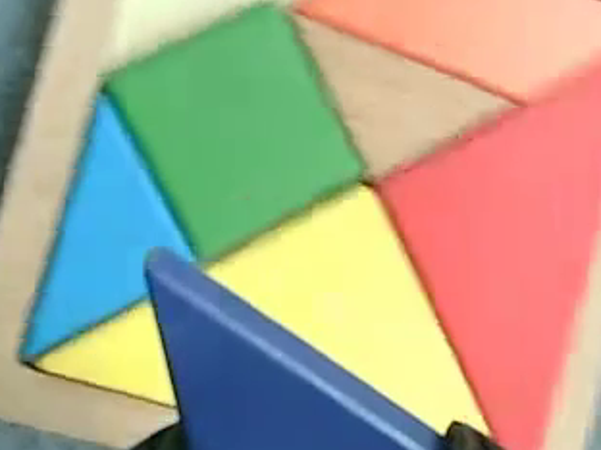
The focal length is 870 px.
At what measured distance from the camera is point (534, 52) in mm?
172

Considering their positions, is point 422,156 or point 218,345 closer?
point 218,345

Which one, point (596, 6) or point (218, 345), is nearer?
point (218, 345)

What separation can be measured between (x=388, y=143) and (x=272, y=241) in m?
0.029

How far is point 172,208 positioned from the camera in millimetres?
150

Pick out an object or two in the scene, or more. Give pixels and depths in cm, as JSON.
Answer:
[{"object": "red triangle", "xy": [532, 235], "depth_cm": 16.9}, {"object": "yellow triangle", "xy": [330, 283], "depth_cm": 15.7}, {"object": "small brown triangle", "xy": [397, 120], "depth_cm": 16.2}, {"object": "orange parallelogram", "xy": [474, 8], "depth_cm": 17.0}, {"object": "green square", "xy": [234, 120], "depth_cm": 15.3}, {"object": "tray", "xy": [16, 225], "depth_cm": 14.4}]

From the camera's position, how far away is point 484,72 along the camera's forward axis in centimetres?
16.8

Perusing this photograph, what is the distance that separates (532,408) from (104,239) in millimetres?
88

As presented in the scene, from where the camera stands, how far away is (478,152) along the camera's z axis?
0.166 meters

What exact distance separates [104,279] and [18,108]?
3.4 cm

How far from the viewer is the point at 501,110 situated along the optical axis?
168 millimetres

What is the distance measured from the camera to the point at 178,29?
15.9 centimetres

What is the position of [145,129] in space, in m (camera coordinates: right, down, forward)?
(-0.026, -0.016, 0.150)

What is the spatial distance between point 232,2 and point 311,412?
0.086 meters

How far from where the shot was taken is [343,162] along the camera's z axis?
158 millimetres

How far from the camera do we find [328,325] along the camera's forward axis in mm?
157

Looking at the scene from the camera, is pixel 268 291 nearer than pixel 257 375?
No

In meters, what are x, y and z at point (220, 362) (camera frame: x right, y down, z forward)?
(-0.010, 0.017, 0.103)
